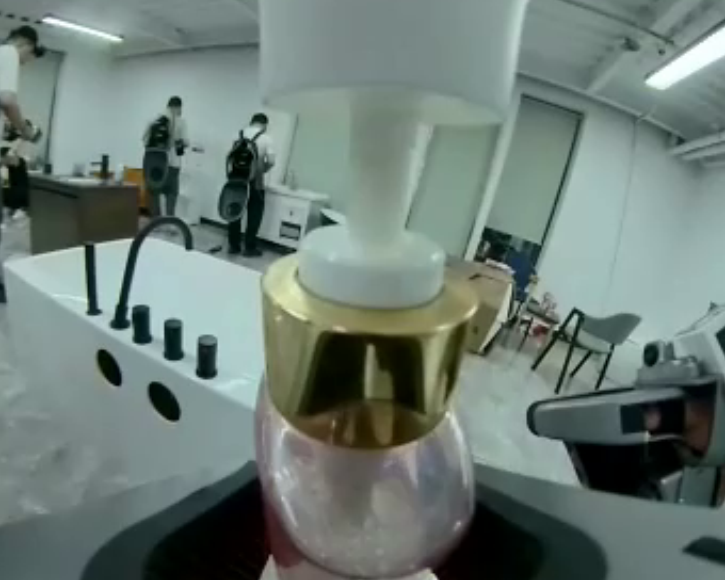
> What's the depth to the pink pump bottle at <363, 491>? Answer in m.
0.07 m
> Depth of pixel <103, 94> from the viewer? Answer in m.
4.07 m
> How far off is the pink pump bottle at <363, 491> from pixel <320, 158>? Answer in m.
4.29 m
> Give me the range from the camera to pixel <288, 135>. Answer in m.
3.90 m
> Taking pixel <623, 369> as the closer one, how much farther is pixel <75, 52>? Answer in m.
0.52 m
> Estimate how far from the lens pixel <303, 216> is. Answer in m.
3.57 m
